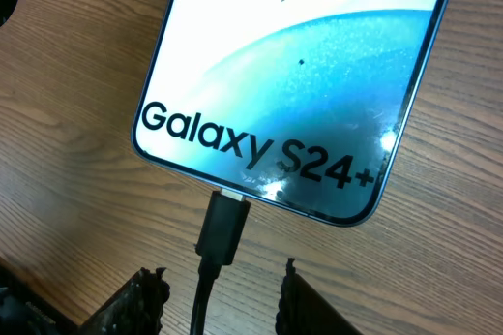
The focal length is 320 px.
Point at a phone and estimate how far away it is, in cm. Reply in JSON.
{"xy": [283, 78], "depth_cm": 8.5}
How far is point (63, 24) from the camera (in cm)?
38.4
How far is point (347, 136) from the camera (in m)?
0.080
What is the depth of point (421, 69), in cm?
7.7
